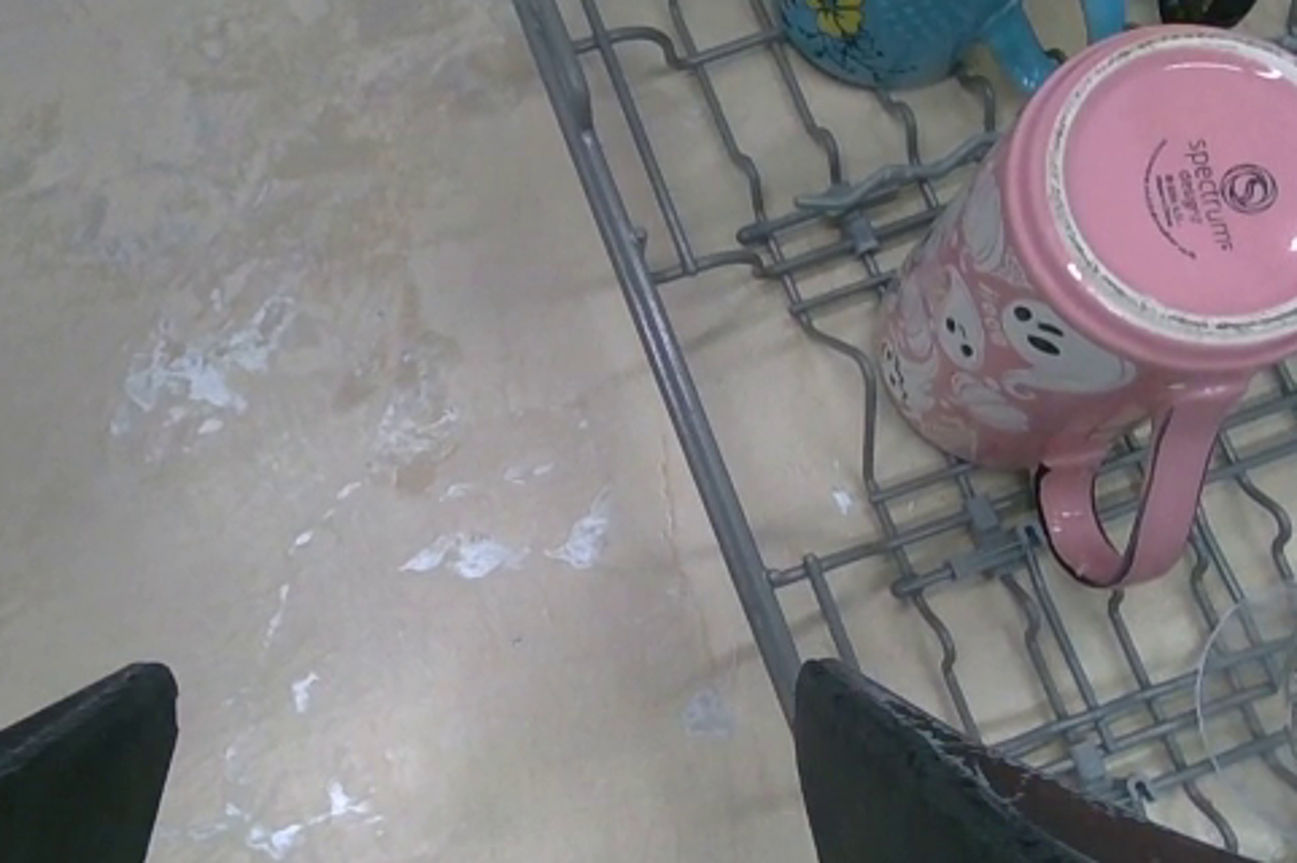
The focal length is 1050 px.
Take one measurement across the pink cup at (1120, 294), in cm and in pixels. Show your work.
Actual span ≈ 12.7 cm
Opposite edges: (1004, 465), (1285, 52)
Span in the image = √((1285 − 1004)² + (465 − 52)²) = 500 px
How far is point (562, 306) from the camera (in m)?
0.368
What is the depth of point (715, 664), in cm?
34.6
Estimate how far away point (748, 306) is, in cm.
36.5
